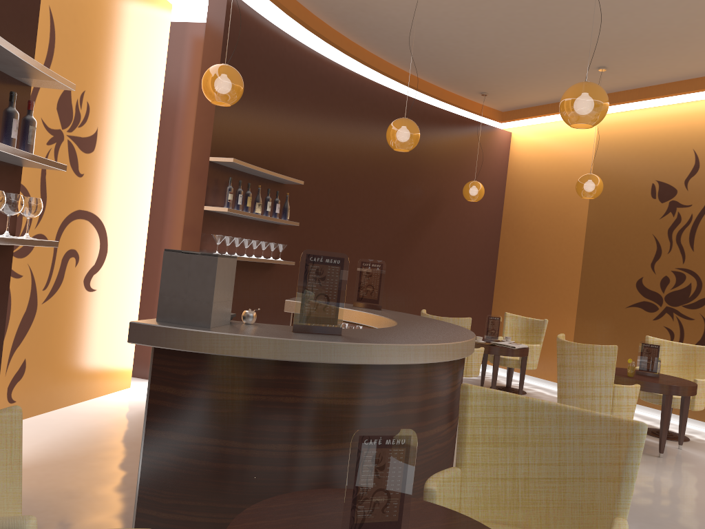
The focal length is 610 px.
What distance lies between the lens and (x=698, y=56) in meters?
6.35

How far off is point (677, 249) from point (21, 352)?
7075mm

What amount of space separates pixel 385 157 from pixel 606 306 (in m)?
3.53

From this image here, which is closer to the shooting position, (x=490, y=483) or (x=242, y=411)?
(x=490, y=483)

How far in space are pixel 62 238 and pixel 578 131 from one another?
22.7 feet

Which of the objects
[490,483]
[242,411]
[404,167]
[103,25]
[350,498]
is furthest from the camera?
[404,167]

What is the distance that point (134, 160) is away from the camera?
5693 millimetres

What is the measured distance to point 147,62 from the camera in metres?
5.72

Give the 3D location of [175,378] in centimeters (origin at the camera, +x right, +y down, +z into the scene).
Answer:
(-80, 52, 276)

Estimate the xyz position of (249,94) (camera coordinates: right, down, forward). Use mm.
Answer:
(-1010, -1665, 5989)

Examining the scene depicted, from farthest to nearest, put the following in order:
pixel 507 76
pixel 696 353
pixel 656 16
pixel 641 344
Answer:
pixel 507 76
pixel 696 353
pixel 641 344
pixel 656 16

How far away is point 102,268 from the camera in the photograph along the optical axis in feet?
17.7

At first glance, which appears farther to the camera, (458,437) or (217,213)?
(217,213)

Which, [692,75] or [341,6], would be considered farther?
[692,75]

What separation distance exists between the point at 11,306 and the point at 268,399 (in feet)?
8.80

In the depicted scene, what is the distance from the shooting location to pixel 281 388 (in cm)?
279

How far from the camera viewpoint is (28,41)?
10.8 ft

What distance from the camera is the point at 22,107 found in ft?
10.9

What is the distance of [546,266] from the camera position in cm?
893

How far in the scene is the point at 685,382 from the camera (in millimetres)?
5866

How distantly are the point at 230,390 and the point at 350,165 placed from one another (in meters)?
5.18

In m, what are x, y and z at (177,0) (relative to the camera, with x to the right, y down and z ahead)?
(-1.74, -2.63, 6.09)

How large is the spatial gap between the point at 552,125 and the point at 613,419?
24.6 feet
